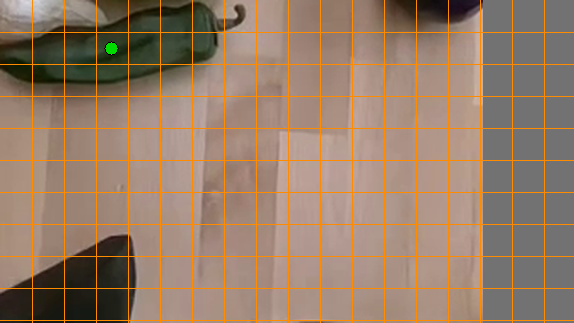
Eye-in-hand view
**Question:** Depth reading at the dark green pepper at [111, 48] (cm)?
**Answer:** 31.3

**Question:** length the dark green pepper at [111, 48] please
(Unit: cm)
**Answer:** 14.0

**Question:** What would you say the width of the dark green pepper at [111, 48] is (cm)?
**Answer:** 3.3

